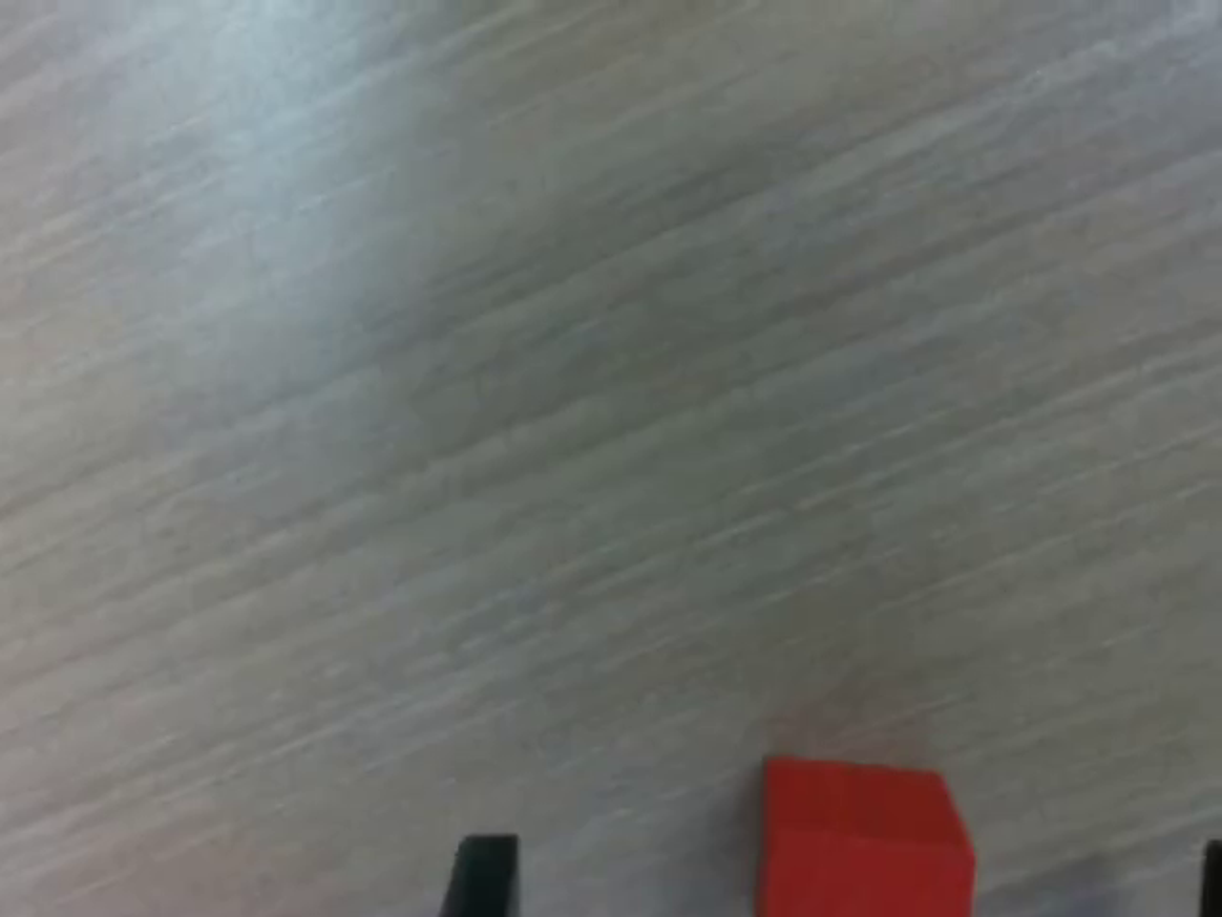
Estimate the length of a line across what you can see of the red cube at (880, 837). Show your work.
Real size ≈ 2.6 cm
Opposite edges: (764, 837), (969, 837)
Size in pixels = 969 - 764 = 205 px
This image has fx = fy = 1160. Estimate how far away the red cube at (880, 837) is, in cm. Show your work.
Depth = focal length * real size / size in pixels = 1160 * 2.6 / 205 = 14.7 cm
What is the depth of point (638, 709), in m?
0.174
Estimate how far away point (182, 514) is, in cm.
17.8
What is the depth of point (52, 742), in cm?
18.5
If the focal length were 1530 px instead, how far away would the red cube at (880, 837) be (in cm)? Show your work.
Depth = focal length * real size / size in pixels = 1530 * 2.6 / 205 = 19.4 cm
